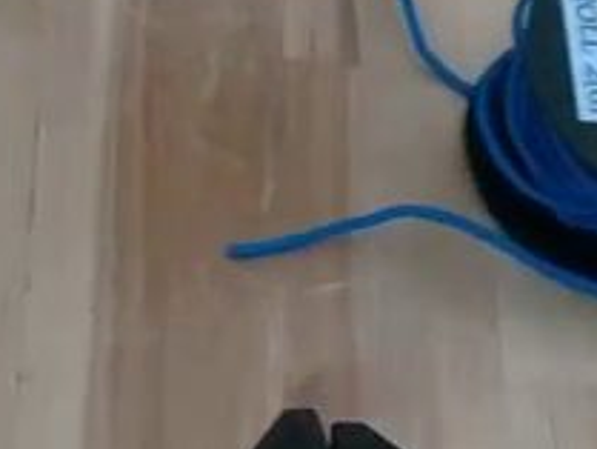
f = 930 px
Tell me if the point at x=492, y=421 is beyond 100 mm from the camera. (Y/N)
Y.

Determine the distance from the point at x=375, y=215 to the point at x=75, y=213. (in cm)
Around 6.3 cm.

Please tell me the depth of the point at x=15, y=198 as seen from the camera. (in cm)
Around 18.9 cm.

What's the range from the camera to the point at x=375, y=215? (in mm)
Around 198 mm.

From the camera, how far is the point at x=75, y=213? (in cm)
Around 18.9 cm.

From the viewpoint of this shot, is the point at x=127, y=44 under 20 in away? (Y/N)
Y.

